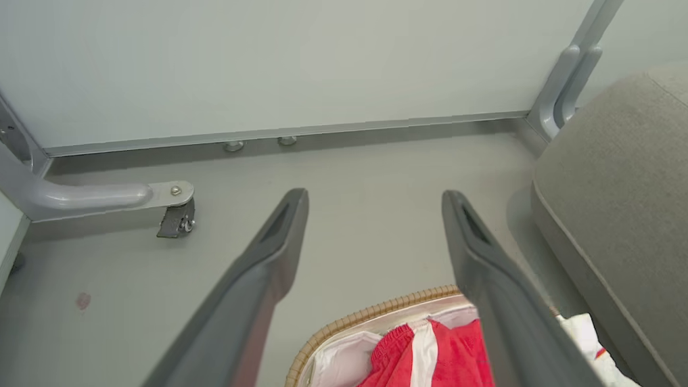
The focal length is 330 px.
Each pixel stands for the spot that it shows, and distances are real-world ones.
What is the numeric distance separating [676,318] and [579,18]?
53.5 cm

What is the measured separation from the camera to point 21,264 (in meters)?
0.49

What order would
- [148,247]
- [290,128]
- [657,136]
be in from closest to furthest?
1. [657,136]
2. [148,247]
3. [290,128]

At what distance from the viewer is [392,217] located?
59.4cm

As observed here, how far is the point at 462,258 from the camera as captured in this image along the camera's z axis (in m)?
0.08

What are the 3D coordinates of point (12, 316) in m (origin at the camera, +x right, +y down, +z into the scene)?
(-0.445, 0.165, 0.448)

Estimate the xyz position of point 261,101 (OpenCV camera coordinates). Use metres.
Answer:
(-0.138, -0.155, 0.559)

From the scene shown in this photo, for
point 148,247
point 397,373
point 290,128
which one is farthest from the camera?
point 290,128

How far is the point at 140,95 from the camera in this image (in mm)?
503

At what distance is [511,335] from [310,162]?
2.042ft

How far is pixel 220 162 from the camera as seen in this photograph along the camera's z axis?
2.147 feet

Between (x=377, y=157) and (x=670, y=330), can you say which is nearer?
(x=670, y=330)

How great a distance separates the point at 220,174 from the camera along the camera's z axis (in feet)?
2.07

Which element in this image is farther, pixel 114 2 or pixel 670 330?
pixel 114 2

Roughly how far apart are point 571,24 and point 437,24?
28.8cm

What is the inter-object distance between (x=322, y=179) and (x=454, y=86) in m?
0.32

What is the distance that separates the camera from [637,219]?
1.158 ft

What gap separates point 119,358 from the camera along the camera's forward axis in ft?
1.40

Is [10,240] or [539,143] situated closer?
[10,240]

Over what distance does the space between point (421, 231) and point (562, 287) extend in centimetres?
24.6

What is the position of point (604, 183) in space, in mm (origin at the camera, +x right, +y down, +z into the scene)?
(329, -12, 390)

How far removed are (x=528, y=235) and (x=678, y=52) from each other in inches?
24.44

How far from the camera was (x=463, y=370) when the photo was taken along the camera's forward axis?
296 millimetres
